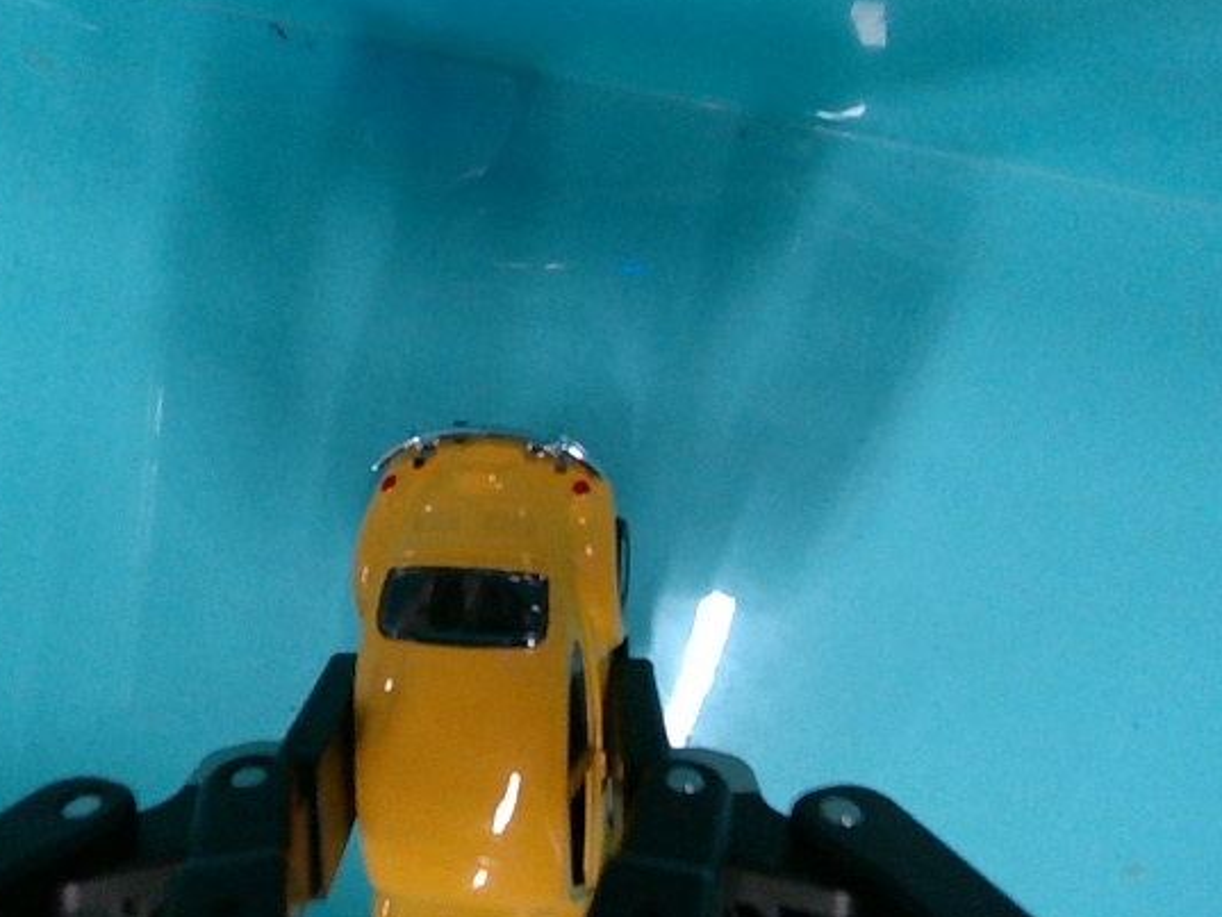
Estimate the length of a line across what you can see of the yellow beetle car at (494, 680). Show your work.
Actual size ~ 4.0 cm
Opposite edges: (356, 680), (608, 680)
Apparent size = 608 - 356 = 252 px
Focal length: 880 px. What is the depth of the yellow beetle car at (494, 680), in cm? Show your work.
Distance = focal length * actual size / apparent size = 880 * 4.0 / 252 = 14.0 cm
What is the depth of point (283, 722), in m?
0.188
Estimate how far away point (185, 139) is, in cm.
16.7
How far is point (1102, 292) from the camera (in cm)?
15.3
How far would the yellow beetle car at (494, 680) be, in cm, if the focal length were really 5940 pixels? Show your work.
Distance = focal length * actual size / apparent size = 5940 * 4.0 / 252 = 94.3 cm
